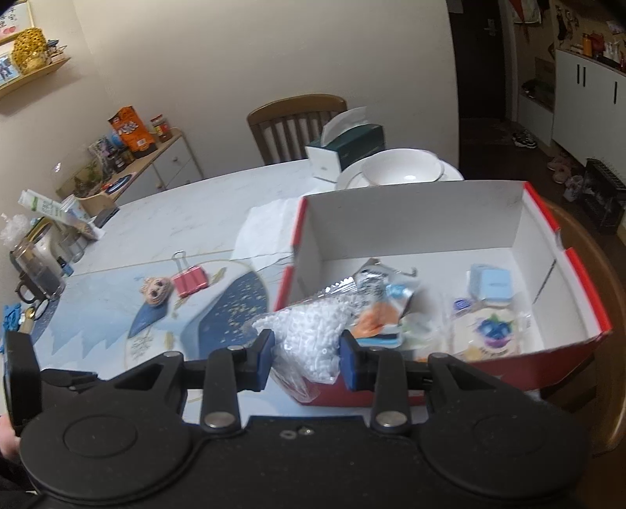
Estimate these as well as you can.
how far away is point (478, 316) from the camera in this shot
9.2 inches

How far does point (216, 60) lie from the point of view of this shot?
39.1 inches

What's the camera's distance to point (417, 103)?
41.8 inches

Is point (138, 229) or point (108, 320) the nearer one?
Point (108, 320)

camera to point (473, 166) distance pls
72.2 inches

